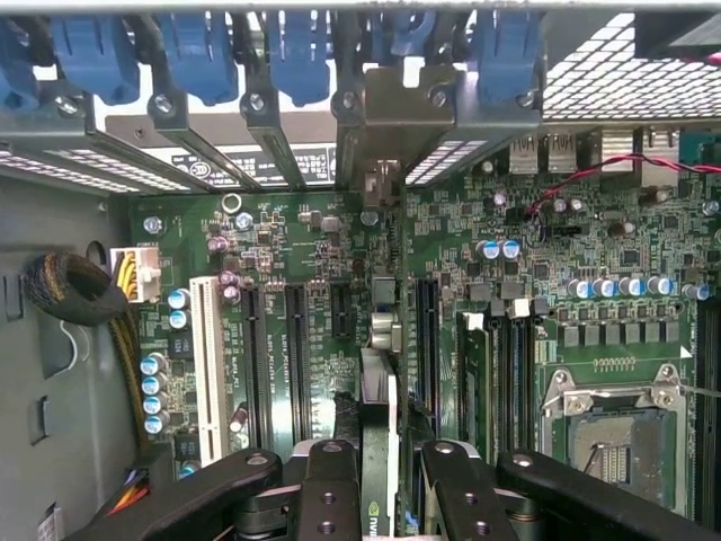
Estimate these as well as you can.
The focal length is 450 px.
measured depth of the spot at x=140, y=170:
14.5 centimeters
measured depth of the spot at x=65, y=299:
14.3 centimeters
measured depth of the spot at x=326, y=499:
8.3 centimeters
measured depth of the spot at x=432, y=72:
9.9 centimeters
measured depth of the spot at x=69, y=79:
8.5 centimeters
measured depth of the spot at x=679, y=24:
7.4 centimeters
